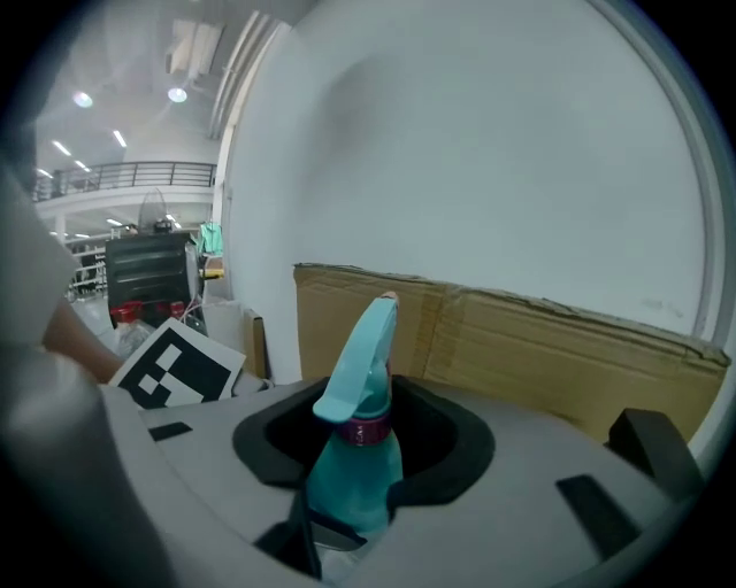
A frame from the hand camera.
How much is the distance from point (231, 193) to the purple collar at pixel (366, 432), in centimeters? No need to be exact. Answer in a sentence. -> A straight line from point (231, 193) to the purple collar at pixel (366, 432) would be 178 cm long.
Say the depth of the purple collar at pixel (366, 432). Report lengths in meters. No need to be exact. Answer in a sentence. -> In camera coordinates, the purple collar at pixel (366, 432) has a depth of 0.08 m.
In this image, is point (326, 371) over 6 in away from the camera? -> yes
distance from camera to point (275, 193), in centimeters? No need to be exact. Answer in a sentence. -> Along the camera's viewing axis, point (275, 193) is 44 cm out.
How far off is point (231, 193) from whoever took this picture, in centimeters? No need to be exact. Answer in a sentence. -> From where the picture was taken, point (231, 193) is about 112 cm away.
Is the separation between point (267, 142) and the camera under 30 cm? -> no
